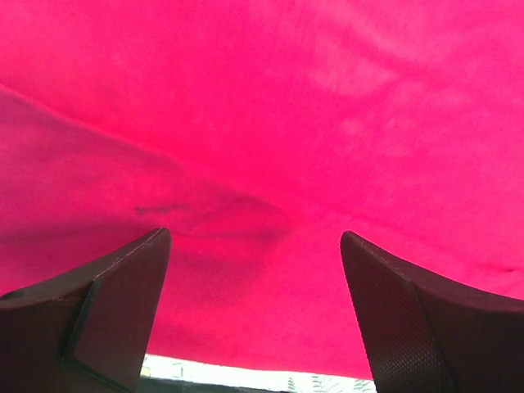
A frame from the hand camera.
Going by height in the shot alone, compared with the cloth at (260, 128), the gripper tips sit lower.
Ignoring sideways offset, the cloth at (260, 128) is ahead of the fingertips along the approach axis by 6 cm.
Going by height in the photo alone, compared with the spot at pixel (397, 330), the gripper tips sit higher.
